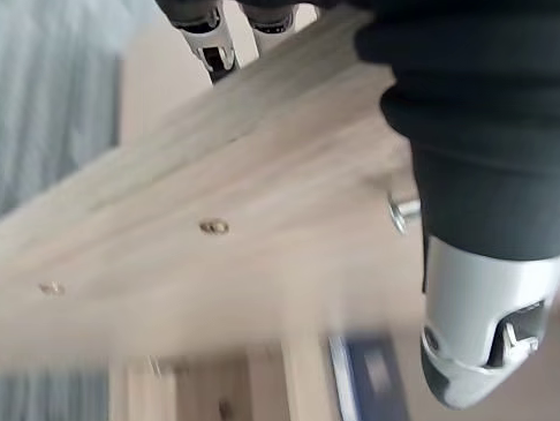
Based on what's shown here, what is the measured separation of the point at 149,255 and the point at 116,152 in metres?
0.059

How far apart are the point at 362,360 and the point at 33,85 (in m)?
0.887

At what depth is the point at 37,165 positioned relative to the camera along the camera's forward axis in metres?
0.792

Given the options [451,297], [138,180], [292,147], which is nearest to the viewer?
[451,297]

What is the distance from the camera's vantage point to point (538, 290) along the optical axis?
0.060 metres

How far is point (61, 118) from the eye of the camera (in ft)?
2.846

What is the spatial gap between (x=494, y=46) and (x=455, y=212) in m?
0.027

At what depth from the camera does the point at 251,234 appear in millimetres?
150

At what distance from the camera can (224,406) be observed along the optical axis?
727 millimetres

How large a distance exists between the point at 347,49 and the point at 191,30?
0.073 m

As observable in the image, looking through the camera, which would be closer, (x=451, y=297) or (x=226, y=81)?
(x=451, y=297)

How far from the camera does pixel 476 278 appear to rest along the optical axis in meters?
0.064

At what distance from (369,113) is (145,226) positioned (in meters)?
0.100

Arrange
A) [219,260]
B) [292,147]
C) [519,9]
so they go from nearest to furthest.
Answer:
[519,9], [292,147], [219,260]

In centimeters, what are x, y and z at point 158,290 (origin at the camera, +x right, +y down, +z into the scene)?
(-7.3, 4.8, 22.8)

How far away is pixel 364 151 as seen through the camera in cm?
9.2

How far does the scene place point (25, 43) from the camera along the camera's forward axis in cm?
85.6

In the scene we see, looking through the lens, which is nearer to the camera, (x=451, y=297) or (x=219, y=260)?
(x=451, y=297)

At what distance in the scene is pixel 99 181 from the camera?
0.133m

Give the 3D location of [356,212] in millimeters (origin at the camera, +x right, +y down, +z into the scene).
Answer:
(28, 1, 128)

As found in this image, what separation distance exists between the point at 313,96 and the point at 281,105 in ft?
0.033

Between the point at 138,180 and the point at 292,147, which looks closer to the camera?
the point at 292,147

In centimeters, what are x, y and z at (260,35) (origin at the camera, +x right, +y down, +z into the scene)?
(-0.6, -5.8, 12.1)
